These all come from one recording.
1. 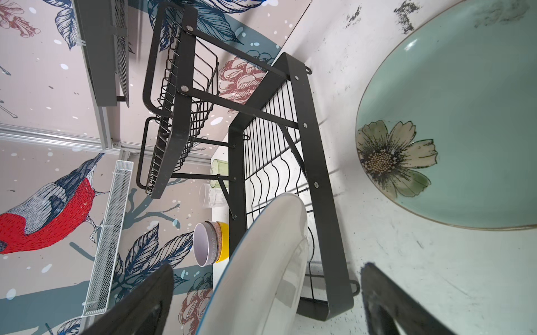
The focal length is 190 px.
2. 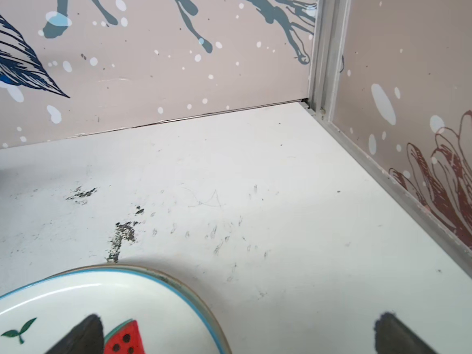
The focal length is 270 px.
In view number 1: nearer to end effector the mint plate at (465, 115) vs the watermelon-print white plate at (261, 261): The watermelon-print white plate
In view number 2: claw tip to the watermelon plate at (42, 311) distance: 16.9 cm
